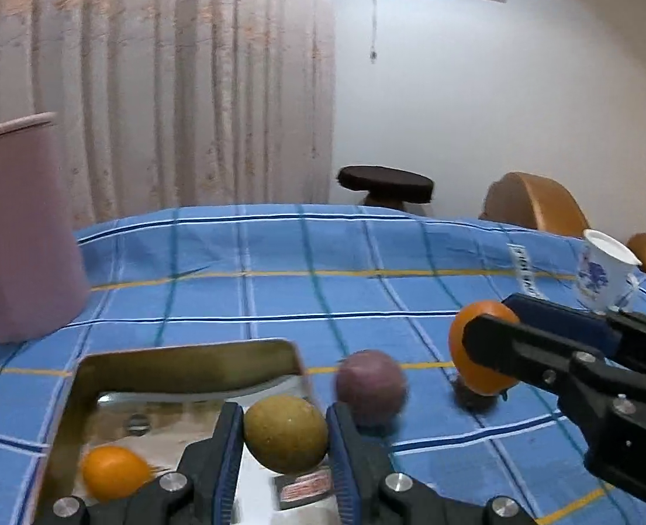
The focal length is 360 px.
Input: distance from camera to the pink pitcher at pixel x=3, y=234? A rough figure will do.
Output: Seen from the camera, the pink pitcher at pixel x=3, y=234 lies at a depth of 0.23 m.
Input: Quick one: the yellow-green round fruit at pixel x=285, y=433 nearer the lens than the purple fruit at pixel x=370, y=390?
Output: Yep
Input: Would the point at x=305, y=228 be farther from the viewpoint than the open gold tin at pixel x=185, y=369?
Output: Yep
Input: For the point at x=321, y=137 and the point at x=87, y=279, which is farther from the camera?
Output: Given the point at x=321, y=137 and the point at x=87, y=279, the farther one from the lens is the point at x=321, y=137.
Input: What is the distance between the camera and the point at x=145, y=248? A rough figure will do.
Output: From the lens, the point at x=145, y=248 is about 0.40 m away.
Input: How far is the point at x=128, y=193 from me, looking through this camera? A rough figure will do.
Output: Along the camera's viewing axis, the point at x=128, y=193 is 1.13 m out.
